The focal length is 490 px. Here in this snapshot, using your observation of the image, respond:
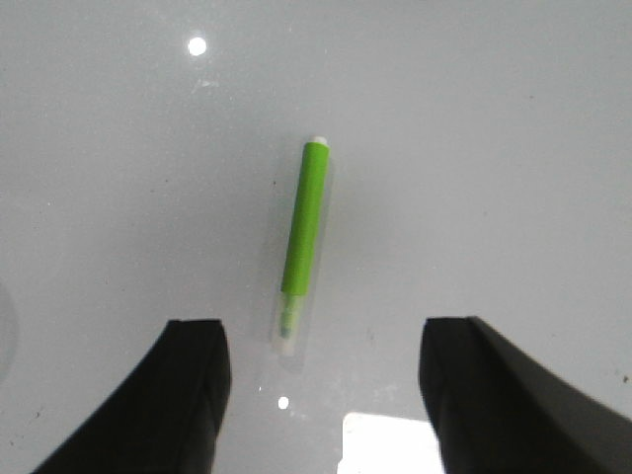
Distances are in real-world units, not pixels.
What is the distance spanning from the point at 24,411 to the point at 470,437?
294 millimetres

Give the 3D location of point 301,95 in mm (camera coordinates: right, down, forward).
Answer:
(-7, -84, 314)

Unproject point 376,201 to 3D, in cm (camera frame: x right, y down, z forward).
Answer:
(4.0, -1.5, 30.5)

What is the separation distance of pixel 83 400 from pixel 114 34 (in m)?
0.229

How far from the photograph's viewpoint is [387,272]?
29.8 cm

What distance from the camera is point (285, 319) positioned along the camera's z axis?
294 millimetres

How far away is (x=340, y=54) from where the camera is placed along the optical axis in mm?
318

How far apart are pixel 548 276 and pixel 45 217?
30.9 centimetres

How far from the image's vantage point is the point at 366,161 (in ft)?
1.011

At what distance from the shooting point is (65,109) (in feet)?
1.020

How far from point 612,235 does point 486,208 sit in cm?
7.8

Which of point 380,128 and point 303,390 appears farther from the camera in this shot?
point 380,128

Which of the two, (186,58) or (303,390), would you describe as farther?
(186,58)

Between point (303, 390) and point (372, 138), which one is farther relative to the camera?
point (372, 138)

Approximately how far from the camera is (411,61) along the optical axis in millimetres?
318

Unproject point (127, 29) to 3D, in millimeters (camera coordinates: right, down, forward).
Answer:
(-120, -128, 319)

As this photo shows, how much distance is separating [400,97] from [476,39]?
0.064 m

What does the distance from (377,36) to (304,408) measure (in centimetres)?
23.9

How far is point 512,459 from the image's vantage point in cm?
7.0

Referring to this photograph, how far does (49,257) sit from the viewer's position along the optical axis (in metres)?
0.298

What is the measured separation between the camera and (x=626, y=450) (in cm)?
6.5
